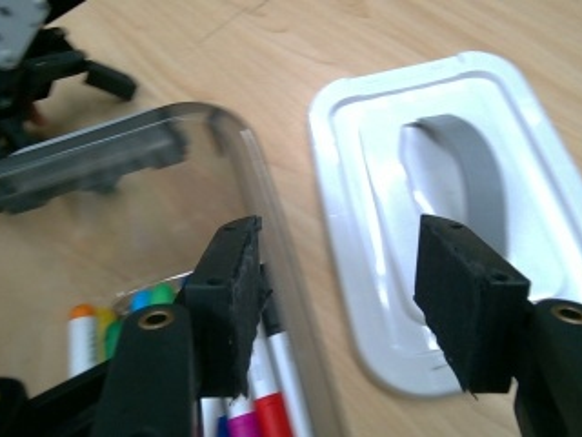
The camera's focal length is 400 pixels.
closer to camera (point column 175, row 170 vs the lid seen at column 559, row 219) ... point column 175, row 170
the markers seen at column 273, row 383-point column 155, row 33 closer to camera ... the markers seen at column 273, row 383
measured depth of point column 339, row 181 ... 0.28 meters
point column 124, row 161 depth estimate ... 0.19 meters
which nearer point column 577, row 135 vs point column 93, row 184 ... point column 93, row 184
